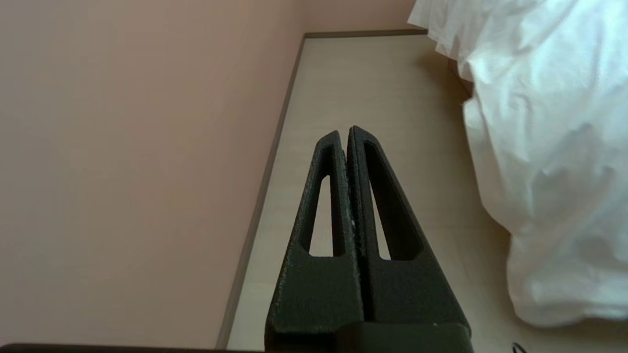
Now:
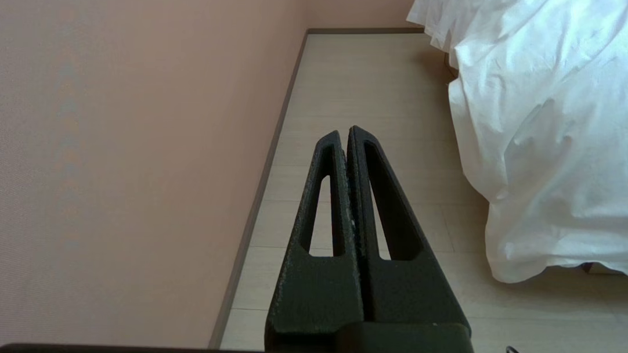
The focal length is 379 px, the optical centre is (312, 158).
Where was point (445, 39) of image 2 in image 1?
[452, 46]
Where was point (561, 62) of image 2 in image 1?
[599, 79]
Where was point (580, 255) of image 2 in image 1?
[626, 304]
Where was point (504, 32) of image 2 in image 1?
[524, 42]
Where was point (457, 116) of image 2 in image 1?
[475, 142]
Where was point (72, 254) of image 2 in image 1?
out of view
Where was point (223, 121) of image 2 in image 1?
[209, 149]
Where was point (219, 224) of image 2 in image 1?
[207, 267]
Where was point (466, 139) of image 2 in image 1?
[485, 167]
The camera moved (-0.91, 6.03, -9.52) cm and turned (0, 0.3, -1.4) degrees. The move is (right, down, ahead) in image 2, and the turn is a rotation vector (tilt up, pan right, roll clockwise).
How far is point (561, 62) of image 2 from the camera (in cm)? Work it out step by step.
In image 1: (599, 79)
Lens distortion: small
With the camera's turn undone = (599, 79) rotated by (0, -0.3, 1.4) degrees = (598, 86)
Disparity in x = 598 − 561 = 37 px
Pixels from centre = 598 − 312 = 286 px
Depth = (focal length × move right − pixels from centre × move ahead) ÷ disparity = (379 × (-0.91) − 286 × (-9.52)) ÷ 37 = (-344.89 − (-2722.72)) ÷ 37 = 2377.83 ÷ 37 = 64.3 cm
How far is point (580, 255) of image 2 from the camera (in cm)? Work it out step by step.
In image 1: (626, 304)
Lens distortion: small
With the camera's turn undone = (626, 304) rotated by (0, -0.3, 1.4) degrees = (619, 311)
Disparity in y = 311 − 255 = 56 px
Pixels from centre = 311 − 158 = 153 px
Depth = (focal length × move down − pixels from centre × move ahead) ÷ disparity = (379 × 6.03 − 153 × (-9.52)) ÷ 56 = (2285.37 − (-1456.56)) ÷ 56 = 3741.93 ÷ 56 = 66.8 cm
